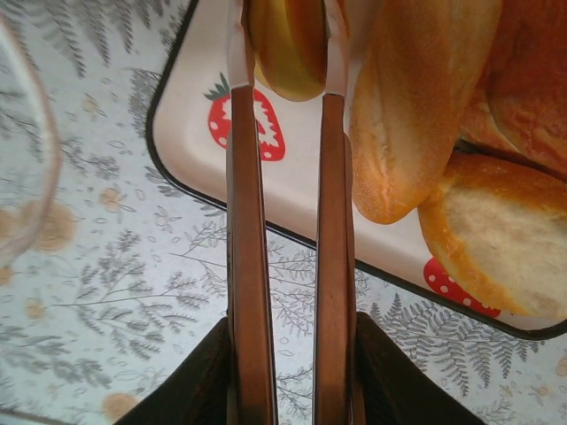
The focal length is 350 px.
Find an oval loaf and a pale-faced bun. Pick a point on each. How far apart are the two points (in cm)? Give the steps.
Oval loaf: pixel (416, 116), depth ≈ 19.4 cm
Pale-faced bun: pixel (496, 240), depth ≈ 20.8 cm
Gap in the image plane ≈ 8.9 cm
Depth gap = 20.8 − 19.4 = 1.4 cm
Total distance = √(gap in the image plane² + depth gap²) = √(8.9² + 1.4²) = 9.0 cm
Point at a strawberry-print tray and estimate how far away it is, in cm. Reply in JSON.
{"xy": [190, 150], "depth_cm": 24.2}
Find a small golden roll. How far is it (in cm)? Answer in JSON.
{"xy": [285, 60], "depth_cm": 13.0}
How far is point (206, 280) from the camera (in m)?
0.264
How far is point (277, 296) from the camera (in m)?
0.268
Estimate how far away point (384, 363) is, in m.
0.065
